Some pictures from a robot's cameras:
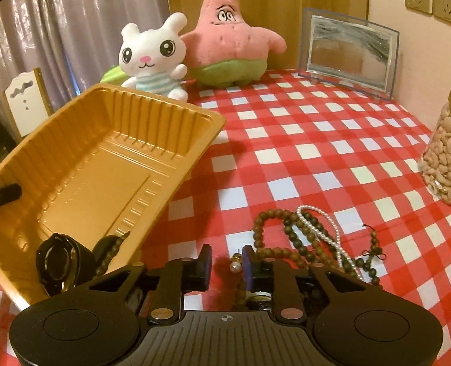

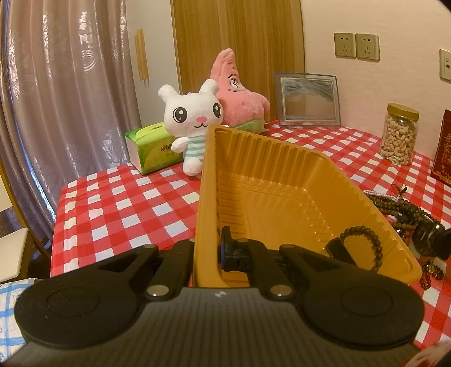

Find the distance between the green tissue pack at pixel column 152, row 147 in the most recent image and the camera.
0.420 m
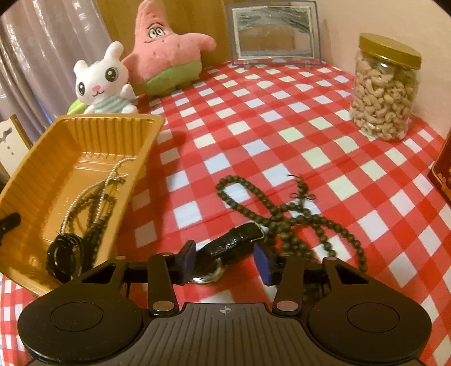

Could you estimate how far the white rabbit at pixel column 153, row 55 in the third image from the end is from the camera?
0.311 m
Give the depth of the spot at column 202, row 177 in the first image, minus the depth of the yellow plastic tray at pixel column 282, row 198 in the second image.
-0.046 m
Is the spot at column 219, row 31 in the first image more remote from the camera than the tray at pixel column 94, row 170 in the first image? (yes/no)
Yes
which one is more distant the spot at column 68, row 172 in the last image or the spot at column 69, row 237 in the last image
The spot at column 68, row 172 in the last image
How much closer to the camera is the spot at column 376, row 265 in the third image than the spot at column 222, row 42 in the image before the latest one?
0.357 m
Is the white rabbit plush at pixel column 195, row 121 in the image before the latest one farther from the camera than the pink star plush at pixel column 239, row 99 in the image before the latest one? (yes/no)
No
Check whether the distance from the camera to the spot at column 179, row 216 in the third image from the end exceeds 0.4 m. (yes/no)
No
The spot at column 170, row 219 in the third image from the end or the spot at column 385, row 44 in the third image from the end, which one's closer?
The spot at column 170, row 219 in the third image from the end
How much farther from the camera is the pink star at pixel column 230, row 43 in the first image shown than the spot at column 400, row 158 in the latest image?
0.133 m
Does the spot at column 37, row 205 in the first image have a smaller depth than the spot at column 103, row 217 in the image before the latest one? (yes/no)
Yes
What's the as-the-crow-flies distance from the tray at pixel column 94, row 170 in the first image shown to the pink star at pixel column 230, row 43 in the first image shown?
0.312 m
